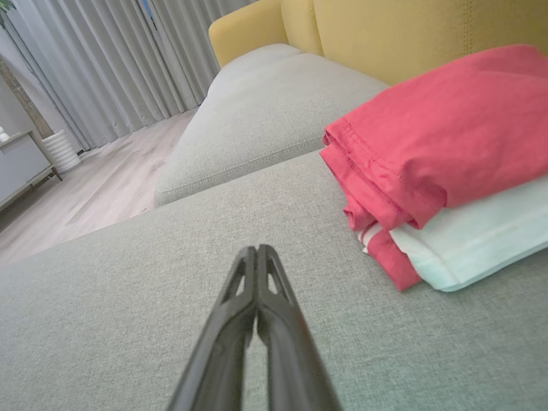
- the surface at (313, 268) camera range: 0.213 meters
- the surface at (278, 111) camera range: 0.668 meters
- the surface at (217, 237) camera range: 0.282 meters
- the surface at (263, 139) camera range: 0.598 meters
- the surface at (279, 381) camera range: 0.058 meters
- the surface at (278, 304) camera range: 0.076 meters
